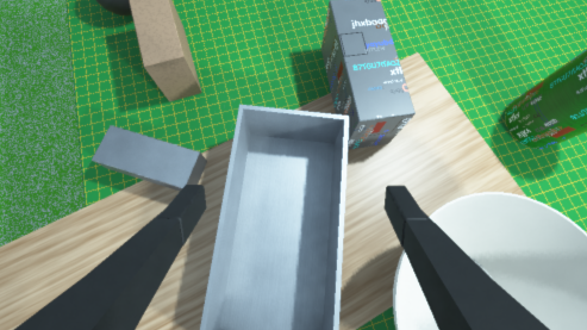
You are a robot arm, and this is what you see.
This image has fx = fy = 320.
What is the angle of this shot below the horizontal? 74°
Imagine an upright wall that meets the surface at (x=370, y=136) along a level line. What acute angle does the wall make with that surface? 0°
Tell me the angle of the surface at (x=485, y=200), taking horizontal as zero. 76°
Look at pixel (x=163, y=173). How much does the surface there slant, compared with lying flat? 0°
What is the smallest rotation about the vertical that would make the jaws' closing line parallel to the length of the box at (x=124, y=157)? 16°
